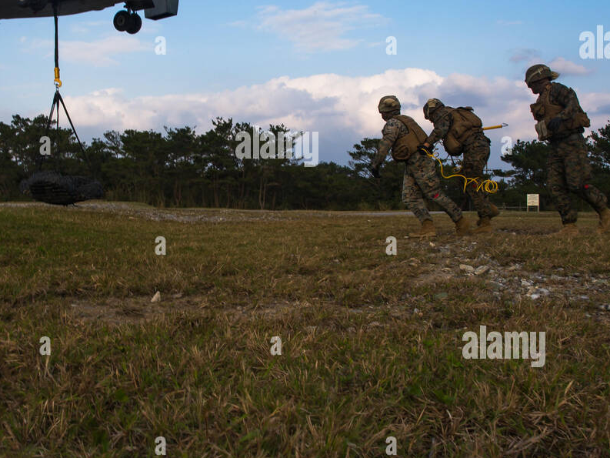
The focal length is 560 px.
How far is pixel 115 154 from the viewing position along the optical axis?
4180cm

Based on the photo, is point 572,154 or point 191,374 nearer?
point 191,374

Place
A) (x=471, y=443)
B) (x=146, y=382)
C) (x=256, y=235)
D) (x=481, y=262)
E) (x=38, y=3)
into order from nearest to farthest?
1. (x=471, y=443)
2. (x=146, y=382)
3. (x=481, y=262)
4. (x=256, y=235)
5. (x=38, y=3)

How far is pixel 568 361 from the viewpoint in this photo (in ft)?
9.84

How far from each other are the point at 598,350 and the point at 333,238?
571 centimetres

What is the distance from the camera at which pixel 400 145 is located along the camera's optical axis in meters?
8.79

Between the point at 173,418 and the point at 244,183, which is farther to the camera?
the point at 244,183

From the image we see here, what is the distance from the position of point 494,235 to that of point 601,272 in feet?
9.59

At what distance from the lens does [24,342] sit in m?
3.11

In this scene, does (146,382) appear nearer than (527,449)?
No

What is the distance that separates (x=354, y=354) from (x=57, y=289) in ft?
9.28

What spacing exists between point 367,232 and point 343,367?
22.2ft

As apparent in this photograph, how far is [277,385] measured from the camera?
8.58ft

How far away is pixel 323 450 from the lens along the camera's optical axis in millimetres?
2049

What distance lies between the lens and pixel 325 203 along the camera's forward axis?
43.4 metres

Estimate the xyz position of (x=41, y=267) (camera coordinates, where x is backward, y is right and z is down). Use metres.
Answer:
(-5.49, -2.62, 0.38)

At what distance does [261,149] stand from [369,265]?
32563mm

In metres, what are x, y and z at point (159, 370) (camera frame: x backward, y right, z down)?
(-2.80, -0.72, 0.69)

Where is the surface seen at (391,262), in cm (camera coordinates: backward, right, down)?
(-646, 97, 37)

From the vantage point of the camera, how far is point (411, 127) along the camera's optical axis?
29.0 ft

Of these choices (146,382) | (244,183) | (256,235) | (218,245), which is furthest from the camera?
(244,183)

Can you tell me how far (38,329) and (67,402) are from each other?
3.89 ft

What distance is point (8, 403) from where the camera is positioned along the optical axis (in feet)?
8.07
